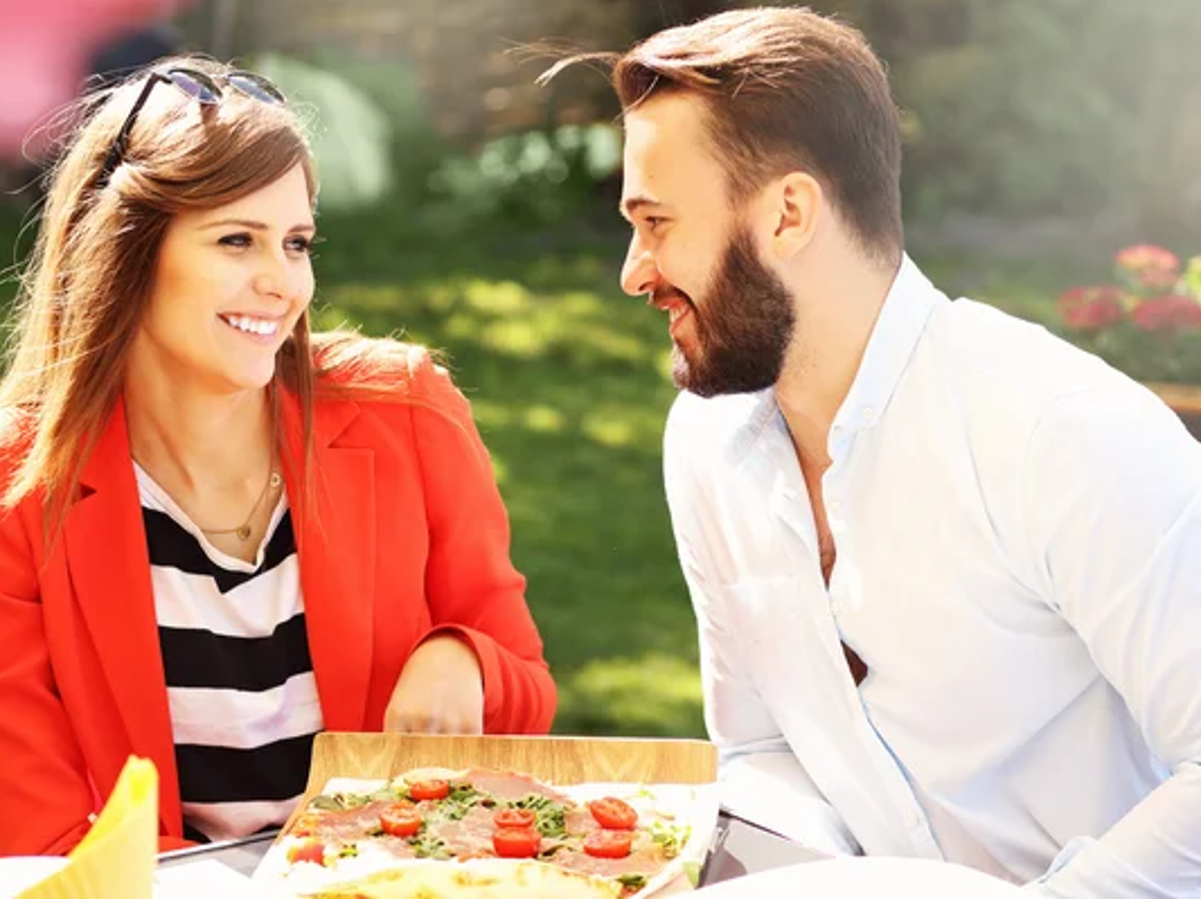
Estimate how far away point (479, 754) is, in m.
1.928
